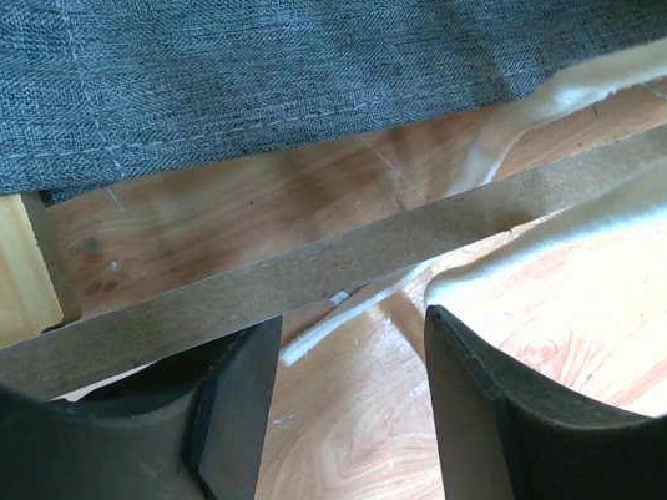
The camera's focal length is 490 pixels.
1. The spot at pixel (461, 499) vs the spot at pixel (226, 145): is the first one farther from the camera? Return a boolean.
false
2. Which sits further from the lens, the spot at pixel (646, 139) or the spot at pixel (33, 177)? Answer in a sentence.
Of the spot at pixel (33, 177) and the spot at pixel (646, 139), the camera is farther from the spot at pixel (33, 177).
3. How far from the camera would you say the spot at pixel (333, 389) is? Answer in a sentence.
The camera is separated from the spot at pixel (333, 389) by 7.0 in.
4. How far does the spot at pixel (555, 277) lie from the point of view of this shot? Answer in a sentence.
From the lens, the spot at pixel (555, 277) is about 7.8 in away.
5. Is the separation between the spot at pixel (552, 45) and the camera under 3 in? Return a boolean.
false
